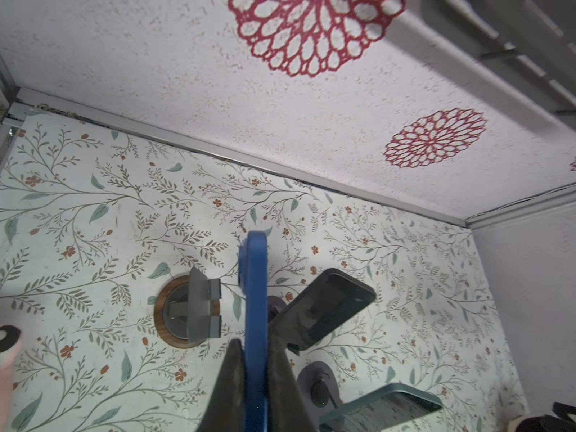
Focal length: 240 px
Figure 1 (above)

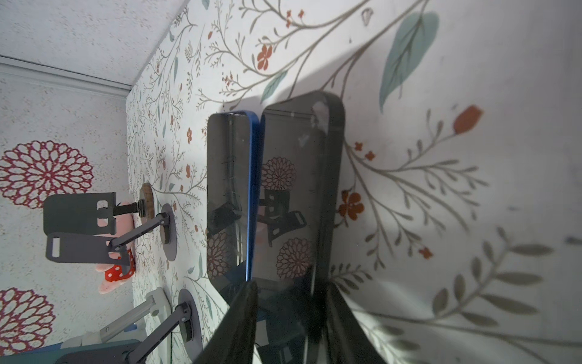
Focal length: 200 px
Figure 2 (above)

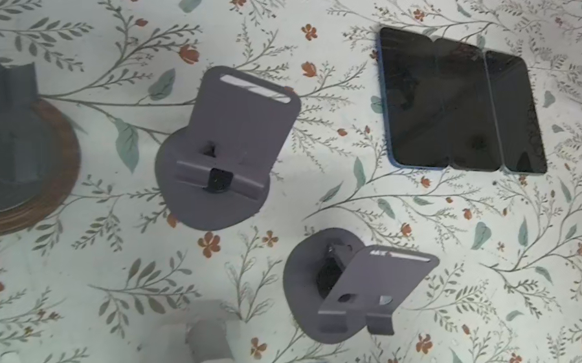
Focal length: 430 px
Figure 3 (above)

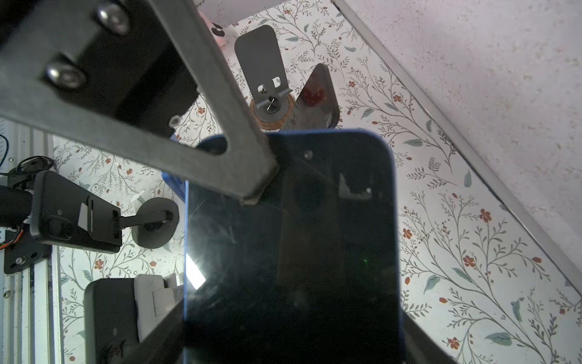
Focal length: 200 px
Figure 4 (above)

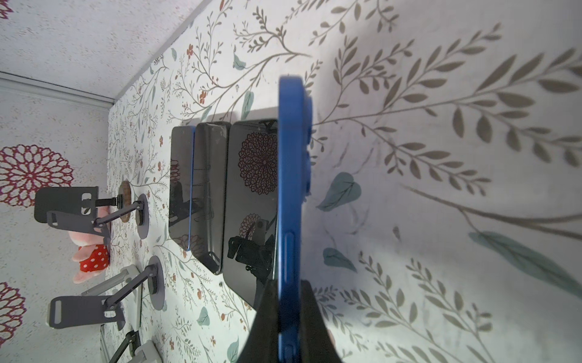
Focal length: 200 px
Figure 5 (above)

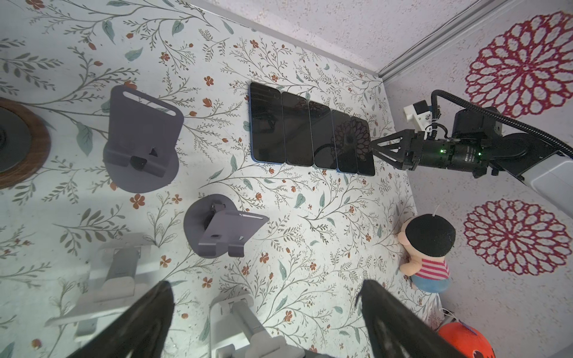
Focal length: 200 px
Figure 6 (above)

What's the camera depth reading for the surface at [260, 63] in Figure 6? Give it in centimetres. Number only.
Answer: 41.4
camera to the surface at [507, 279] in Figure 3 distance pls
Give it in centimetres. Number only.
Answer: 41.7
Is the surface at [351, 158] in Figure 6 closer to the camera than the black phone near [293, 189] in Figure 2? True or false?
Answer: false
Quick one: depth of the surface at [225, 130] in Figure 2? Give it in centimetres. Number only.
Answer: 15.7
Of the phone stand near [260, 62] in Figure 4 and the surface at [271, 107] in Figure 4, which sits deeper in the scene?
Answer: surface at [271, 107] in Figure 4
